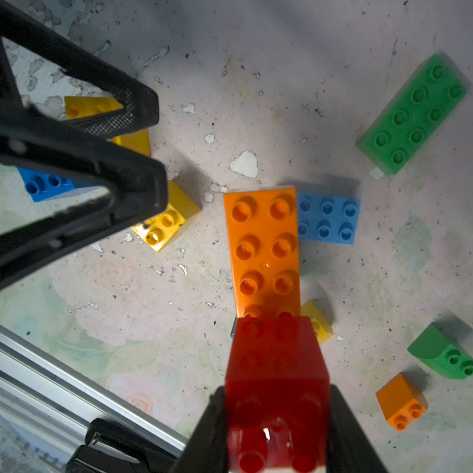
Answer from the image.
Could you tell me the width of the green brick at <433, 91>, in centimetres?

3.5 centimetres.

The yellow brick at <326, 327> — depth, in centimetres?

21.6 centimetres.

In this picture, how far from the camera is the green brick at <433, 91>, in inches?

6.7 inches.

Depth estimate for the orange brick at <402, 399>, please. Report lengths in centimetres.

23.2 centimetres.

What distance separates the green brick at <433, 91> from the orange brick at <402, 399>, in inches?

8.9 inches.

